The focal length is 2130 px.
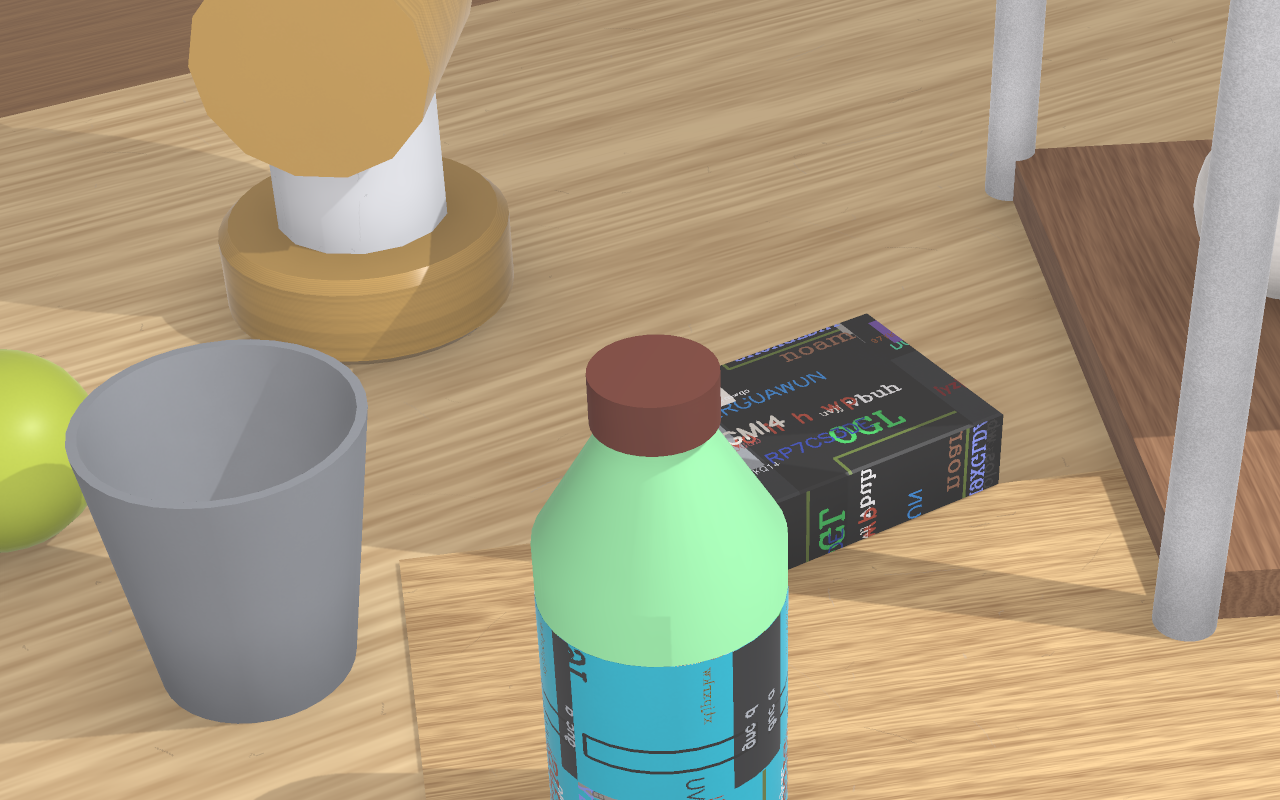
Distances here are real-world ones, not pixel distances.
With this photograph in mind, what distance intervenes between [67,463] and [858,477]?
0.794ft

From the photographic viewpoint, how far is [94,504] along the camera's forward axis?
0.566 meters

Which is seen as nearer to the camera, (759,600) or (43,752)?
(759,600)

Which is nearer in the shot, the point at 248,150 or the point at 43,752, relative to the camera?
the point at 43,752

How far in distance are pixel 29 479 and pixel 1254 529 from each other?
0.368 meters

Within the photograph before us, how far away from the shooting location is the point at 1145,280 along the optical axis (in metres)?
0.753

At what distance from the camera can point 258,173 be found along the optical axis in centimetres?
88.7

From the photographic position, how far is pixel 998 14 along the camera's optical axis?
2.639ft

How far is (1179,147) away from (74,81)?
2060mm

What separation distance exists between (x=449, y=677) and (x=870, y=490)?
0.464 feet

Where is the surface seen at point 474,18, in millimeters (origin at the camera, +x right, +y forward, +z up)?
(-79, 1012, 181)

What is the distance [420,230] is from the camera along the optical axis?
30.09 inches

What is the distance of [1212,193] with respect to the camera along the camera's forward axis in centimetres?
54.4

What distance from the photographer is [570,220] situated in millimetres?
844

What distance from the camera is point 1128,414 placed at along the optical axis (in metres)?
0.685

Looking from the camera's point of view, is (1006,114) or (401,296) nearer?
(401,296)

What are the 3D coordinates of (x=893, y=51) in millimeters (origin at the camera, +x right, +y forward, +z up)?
(115, 965, 158)
